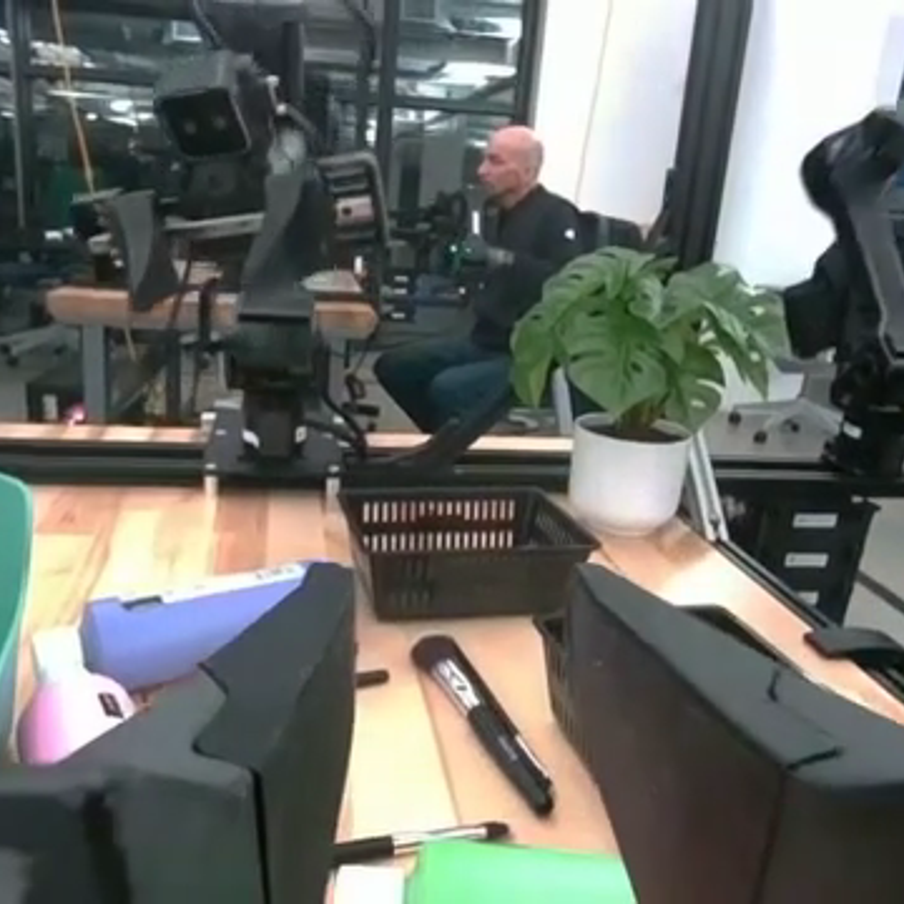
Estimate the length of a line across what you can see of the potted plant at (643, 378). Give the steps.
Real span ≈ 15.1 cm
Edges: (540, 301), (702, 423)
Span in the image = √((702 − 540)² + (423 − 301)²) = 203 px
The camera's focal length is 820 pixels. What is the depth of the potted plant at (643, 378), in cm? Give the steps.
Depth = focal length × real span ÷ span in the image = 820 × 15.1 ÷ 203 = 61.0 cm
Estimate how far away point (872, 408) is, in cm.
80.3
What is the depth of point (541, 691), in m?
0.450
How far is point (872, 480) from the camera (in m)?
0.804
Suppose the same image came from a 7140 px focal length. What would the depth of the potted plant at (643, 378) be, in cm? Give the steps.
Depth = focal length × real span ÷ span in the image = 7140 × 15.1 ÷ 203 = 531.1 cm
